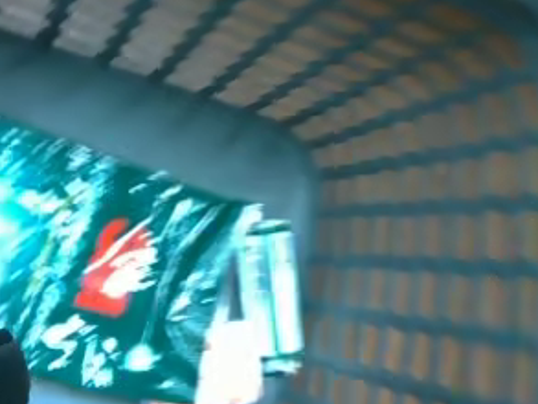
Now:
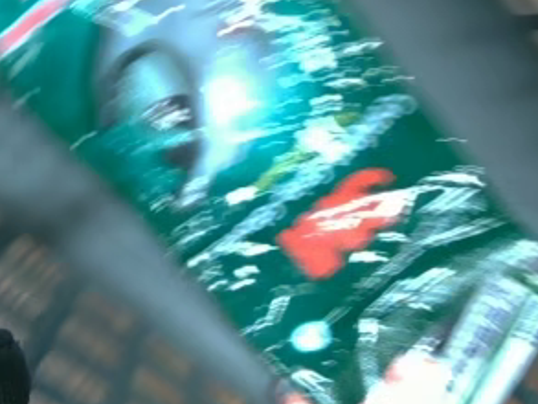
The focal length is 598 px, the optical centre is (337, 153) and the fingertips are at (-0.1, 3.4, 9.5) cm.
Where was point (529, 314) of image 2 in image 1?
[275, 250]
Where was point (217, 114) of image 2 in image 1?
out of view
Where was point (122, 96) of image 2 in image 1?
out of view
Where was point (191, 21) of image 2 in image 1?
out of view
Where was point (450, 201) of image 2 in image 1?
[179, 212]
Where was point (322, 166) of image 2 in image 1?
[73, 239]
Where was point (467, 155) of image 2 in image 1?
[172, 178]
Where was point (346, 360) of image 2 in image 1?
[172, 357]
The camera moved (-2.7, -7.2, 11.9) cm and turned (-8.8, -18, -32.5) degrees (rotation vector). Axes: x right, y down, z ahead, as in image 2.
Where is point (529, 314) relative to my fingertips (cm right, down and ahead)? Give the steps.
In image 1: (275, 250)
Lens distortion: small
Without the rotation = (275, 250) rotated by (8.8, 18, 32.5) degrees = (438, 166)
Parallax in y = 166 - 314 = -148 px
Pixels from centre = 166 - 153 = 13 px
Depth = (focal length * move down - pixels from centre * move ahead) / parallax = (598 * (-7.2) - 13 * 11.9) / (-148) = (-4305.6 - 154.7) / (-148) = -4460.3 / (-148) = 30.1 cm
Right of the camera = (x - centre x) * depth / focal length = (529 - 337) * 30.1 / 598 = 9.7 cm
Down from the camera = (y - centre y) * depth / focal length = (314 - 153) * 30.1 / 598 = 8.1 cm
Offset = (right, down, depth) - fingertips = (9.7, 8.1, 30.1) - (-0.1, 3.4, 9.5) = (9.8, 4.7, 20.6) cm
Between the fingers? no
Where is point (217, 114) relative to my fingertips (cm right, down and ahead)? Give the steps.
In image 1: out of view, so can't triangulate
Depth by eye: about 26.3 cm
Right of the camera = (x - centre x) * depth / focal length = (217 - 337) * 26.3 / 598 = -5.3 cm
Down from the camera = (y - centre y) * depth / focal length = (114 - 153) * 26.3 / 598 = -1.7 cm
Offset = (right, down, depth) - fingertips = (-5.3, -1.7, 26.3) - (-0.1, 3.4, 9.5) = (-5.2, -5.1, 16.8) cm
Between the fingers? no
